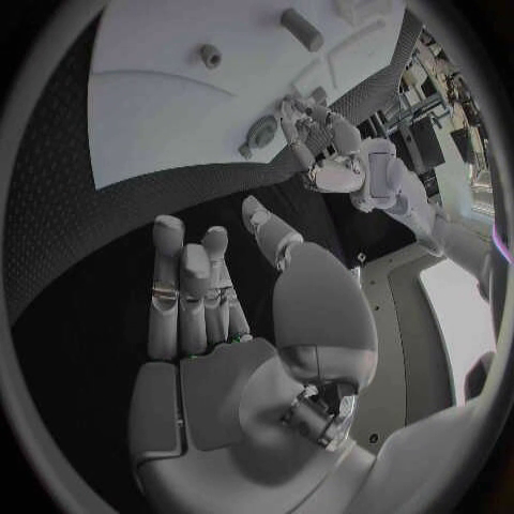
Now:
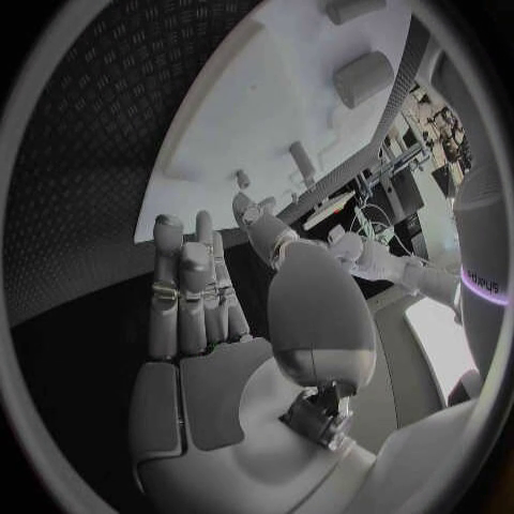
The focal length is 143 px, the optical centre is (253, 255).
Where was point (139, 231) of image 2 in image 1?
[96, 173]
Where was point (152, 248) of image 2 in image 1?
[125, 197]
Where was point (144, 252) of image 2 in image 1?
[115, 203]
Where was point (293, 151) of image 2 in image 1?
[288, 23]
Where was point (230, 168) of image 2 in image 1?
[191, 46]
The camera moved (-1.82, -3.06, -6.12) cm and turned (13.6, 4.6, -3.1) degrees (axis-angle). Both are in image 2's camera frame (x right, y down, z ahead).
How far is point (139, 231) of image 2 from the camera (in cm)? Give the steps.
In image 1: (96, 173)
Lens distortion: too large to triangulate
Estimated depth: about 14.4 cm
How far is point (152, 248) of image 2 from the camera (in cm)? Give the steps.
In image 1: (125, 197)
Lens distortion: too large to triangulate
Estimated depth: about 20.3 cm
